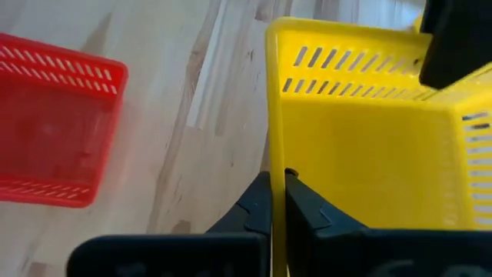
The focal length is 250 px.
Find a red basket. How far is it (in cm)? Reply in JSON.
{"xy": [62, 85], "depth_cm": 22.5}
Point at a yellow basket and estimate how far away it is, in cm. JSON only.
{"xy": [381, 138], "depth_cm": 17.0}
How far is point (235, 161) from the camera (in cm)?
26.7
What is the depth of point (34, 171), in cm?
21.2
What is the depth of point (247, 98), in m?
0.29
